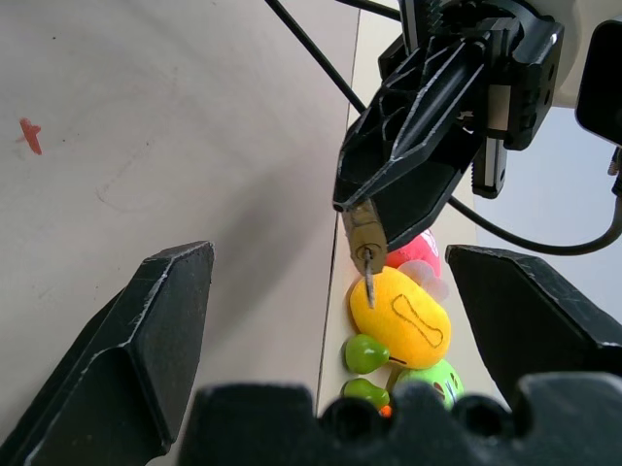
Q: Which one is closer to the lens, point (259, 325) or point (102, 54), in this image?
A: point (102, 54)
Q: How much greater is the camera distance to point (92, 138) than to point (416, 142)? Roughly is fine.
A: 8cm
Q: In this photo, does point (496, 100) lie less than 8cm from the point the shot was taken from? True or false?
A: false
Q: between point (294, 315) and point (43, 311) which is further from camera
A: point (294, 315)
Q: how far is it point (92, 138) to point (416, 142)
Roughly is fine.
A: 15cm
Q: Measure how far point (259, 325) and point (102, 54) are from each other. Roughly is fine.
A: 17cm
